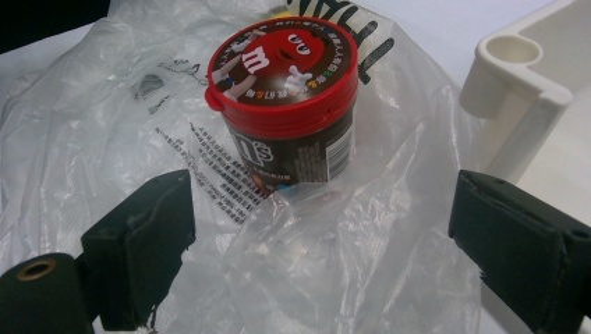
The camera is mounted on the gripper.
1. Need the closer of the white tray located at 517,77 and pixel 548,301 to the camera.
pixel 548,301
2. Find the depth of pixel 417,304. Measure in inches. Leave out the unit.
4.1
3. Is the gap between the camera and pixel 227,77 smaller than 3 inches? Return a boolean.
False
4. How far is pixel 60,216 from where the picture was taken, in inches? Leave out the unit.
5.2
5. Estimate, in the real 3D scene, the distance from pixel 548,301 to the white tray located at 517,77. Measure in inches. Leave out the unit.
2.6
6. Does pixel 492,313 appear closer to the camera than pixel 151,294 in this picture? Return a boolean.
False
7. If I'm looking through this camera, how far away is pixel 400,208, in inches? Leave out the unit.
4.9
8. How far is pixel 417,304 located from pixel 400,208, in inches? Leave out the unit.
1.4
